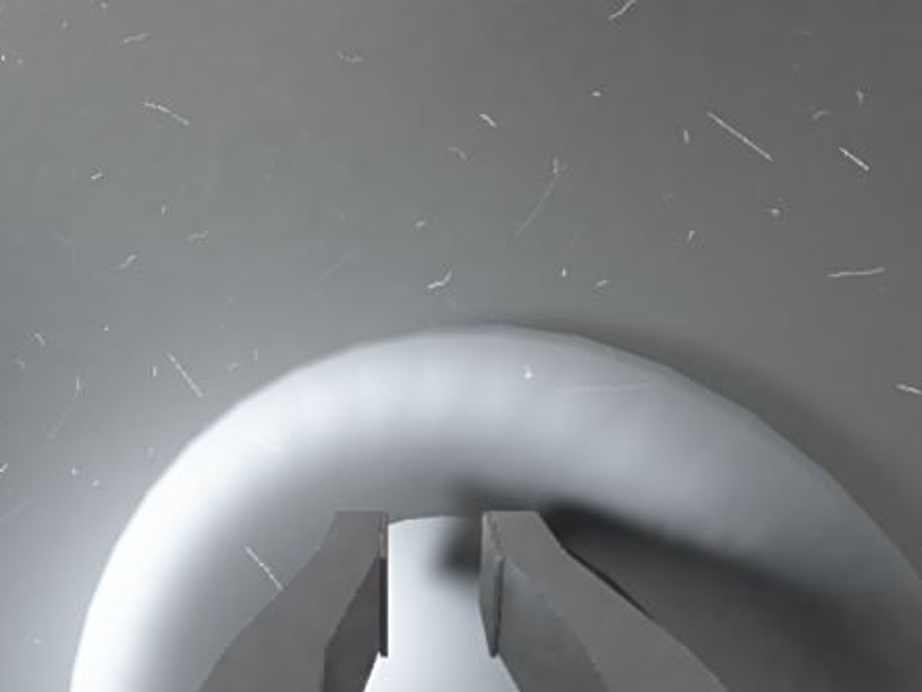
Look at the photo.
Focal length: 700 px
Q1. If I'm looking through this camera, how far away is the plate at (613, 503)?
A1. 148mm

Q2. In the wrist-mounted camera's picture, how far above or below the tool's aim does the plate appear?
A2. 10mm up

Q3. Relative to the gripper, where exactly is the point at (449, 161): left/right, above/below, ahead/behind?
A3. 6mm to the right, 79mm up, 65mm forward

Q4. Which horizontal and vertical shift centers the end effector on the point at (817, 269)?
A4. 81mm to the right, 57mm up

